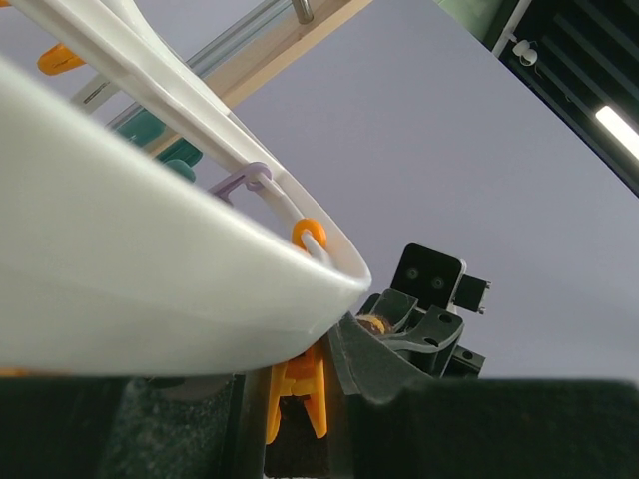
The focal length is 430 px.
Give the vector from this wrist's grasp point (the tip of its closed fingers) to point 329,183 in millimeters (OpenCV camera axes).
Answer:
(25, -119, 609)

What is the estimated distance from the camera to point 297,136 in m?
0.778

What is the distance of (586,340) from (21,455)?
795mm

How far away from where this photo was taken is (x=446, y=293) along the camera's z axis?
0.950ft

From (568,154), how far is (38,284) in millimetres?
819

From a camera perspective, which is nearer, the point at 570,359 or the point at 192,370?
the point at 192,370

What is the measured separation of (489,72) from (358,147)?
26.3 centimetres

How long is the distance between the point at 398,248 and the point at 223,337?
662 millimetres

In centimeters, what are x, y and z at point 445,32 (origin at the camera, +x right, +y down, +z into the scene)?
(22.7, -37.3, 78.0)

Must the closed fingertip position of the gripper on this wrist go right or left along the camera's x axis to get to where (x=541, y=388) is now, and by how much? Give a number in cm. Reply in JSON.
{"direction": "right", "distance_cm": 2.4}

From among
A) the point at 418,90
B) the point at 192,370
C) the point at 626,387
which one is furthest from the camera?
the point at 418,90

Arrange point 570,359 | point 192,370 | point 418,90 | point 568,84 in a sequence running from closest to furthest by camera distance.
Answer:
point 192,370
point 570,359
point 418,90
point 568,84

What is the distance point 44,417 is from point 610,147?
2.811m

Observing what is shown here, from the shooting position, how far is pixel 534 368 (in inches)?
26.67

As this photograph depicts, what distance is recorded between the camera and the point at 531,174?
0.724 m

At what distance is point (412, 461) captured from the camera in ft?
0.127

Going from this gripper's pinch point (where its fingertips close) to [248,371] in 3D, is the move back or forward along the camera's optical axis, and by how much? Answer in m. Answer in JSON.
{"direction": "back", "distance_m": 0.064}

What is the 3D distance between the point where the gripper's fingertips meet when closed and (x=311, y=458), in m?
0.115

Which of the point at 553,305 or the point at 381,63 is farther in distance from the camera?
the point at 381,63

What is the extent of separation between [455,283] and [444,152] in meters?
0.506

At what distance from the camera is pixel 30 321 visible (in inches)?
2.32

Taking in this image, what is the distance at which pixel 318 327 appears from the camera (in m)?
0.105

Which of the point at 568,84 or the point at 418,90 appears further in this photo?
the point at 568,84

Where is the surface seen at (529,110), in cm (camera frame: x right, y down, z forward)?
(35.8, -22.1, 74.2)

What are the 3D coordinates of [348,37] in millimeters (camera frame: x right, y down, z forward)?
(54, -375, 798)

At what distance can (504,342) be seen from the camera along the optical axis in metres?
0.686

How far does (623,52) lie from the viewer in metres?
1.914
